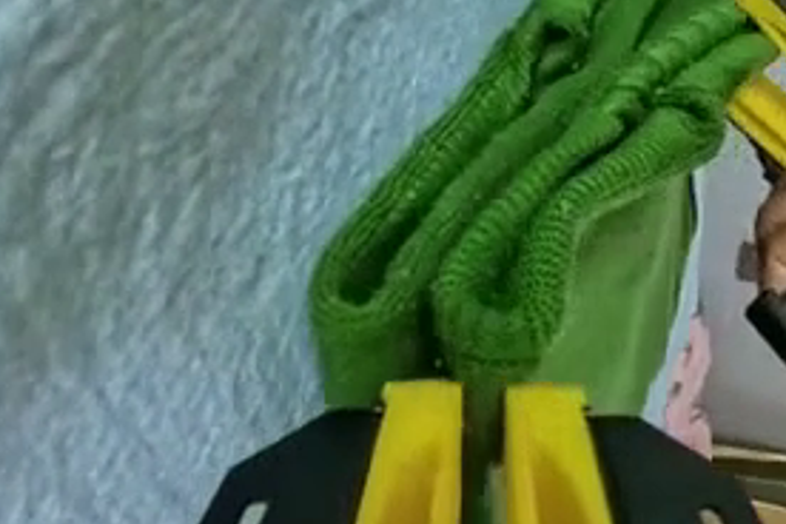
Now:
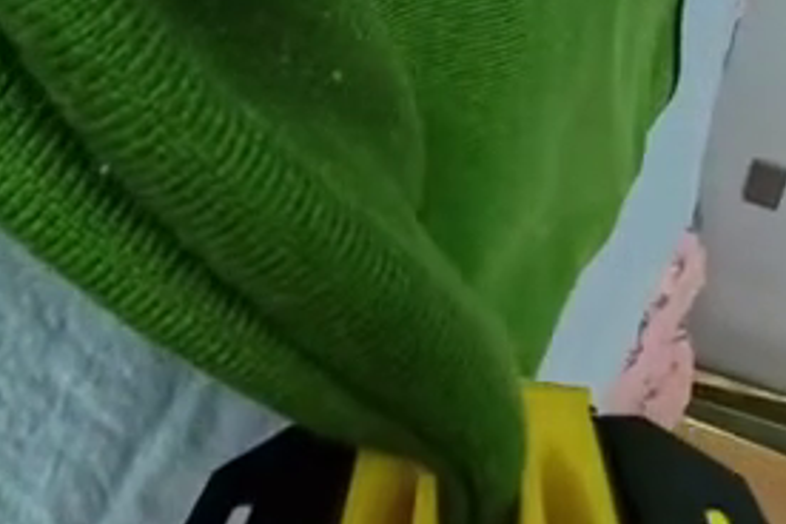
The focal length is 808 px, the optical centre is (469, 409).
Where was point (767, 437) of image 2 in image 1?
out of view
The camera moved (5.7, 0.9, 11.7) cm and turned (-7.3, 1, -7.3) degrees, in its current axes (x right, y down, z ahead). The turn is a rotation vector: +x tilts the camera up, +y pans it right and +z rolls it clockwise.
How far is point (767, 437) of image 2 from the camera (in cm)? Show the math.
Match in image 1: out of view, so can't triangulate
Depth by eye ≈ 344.9 cm
